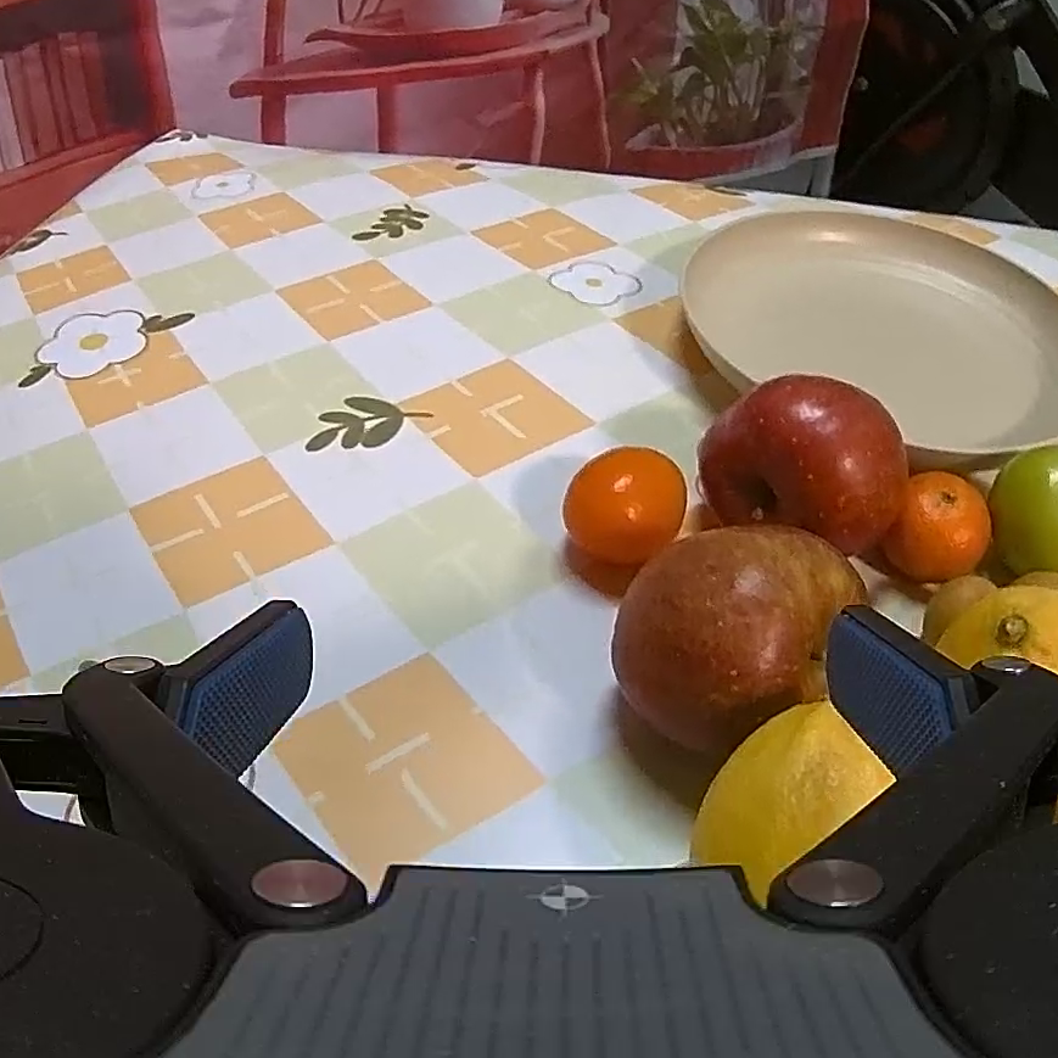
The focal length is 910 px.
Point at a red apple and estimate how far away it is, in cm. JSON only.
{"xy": [811, 453], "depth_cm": 26.2}
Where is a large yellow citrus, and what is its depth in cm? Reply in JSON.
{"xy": [804, 772], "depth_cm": 16.9}
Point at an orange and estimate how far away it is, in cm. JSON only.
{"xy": [939, 536], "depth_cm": 27.4}
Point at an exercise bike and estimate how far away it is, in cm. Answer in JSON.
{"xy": [946, 124], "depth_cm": 132.9}
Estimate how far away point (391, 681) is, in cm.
25.1
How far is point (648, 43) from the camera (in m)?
1.081
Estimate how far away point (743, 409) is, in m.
0.278
